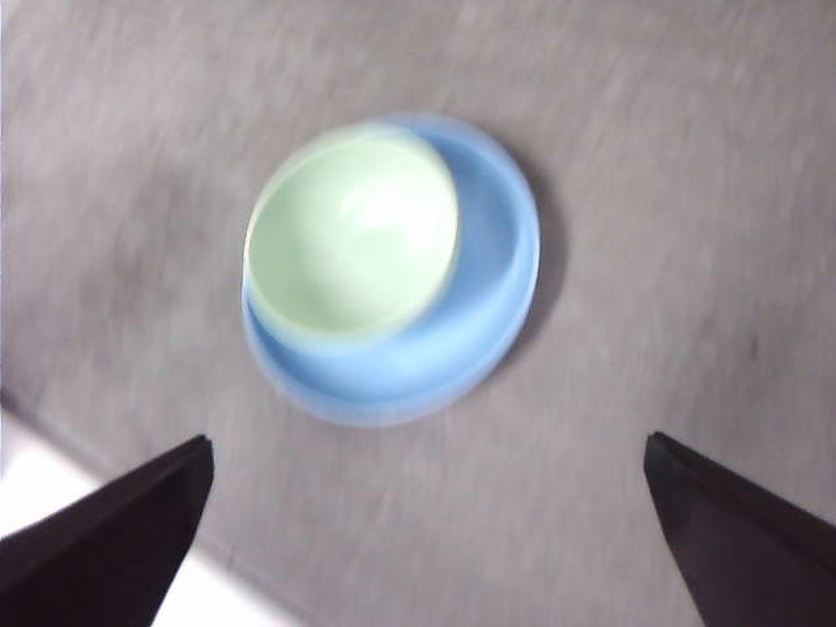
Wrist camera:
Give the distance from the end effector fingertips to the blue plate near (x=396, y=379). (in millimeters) 232 millimeters
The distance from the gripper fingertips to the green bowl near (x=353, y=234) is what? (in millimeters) 275 millimeters
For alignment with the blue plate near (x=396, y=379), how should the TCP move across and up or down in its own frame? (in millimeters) left: 20 millimeters, down: 94 millimeters
